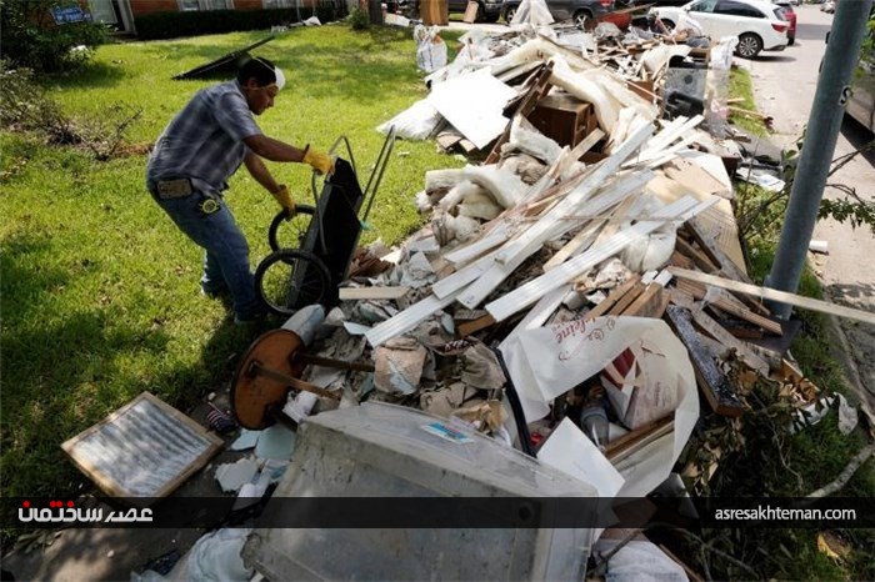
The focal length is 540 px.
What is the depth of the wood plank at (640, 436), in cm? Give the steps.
Edge pixels: (603, 451), (673, 423)
Real size ≈ 41.7 cm
Size in the image = √((673 - 603)² + (451 - 423)²) = 75 px
Depth = focal length × real size / size in the image = 540 × 41.7 / 75 = 300.2 cm
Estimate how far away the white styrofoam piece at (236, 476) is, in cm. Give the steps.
Edge pixels: (214, 478), (259, 465)
Real size ≈ 28.3 cm
Size in the image = √((259 - 214)² + (478 - 465)²) = 47 px
Depth = focal length × real size / size in the image = 540 × 28.3 / 47 = 325.1 cm
